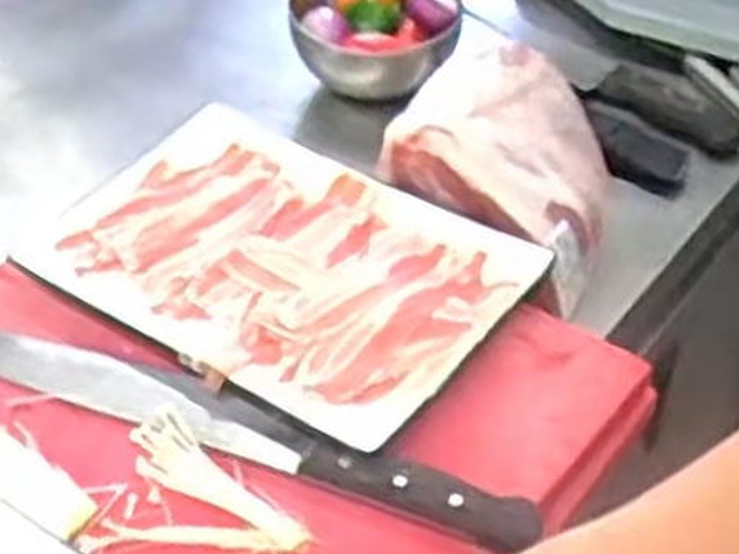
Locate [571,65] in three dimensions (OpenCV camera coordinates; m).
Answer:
(0.171, -0.180, 1.061)

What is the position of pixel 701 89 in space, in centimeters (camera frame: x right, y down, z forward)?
(26.8, -15.2, 101.5)

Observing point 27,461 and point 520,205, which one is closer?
point 27,461

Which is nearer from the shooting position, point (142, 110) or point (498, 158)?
point (498, 158)

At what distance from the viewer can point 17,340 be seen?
2.511 ft

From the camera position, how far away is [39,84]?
1.045 meters

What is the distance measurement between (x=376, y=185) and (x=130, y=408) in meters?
0.231

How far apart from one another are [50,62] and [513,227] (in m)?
0.475

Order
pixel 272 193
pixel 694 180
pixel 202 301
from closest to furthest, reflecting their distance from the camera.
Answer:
pixel 202 301
pixel 272 193
pixel 694 180

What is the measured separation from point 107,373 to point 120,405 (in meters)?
0.029

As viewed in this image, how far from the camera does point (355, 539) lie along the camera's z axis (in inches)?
25.83

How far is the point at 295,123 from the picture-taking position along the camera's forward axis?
1.015 metres

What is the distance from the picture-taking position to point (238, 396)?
2.329 ft

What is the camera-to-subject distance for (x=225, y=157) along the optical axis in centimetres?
87.0

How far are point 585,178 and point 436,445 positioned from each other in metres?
0.268

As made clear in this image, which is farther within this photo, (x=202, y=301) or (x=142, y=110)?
(x=142, y=110)

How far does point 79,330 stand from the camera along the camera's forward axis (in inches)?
30.16

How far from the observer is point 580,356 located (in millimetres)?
739

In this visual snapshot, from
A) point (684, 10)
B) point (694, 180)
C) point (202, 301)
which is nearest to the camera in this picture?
point (202, 301)

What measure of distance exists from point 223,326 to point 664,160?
394mm

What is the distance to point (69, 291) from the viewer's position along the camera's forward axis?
77.0cm

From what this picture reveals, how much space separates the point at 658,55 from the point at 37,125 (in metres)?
0.523

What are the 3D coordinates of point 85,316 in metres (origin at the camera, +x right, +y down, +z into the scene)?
(-0.179, 0.025, 0.769)
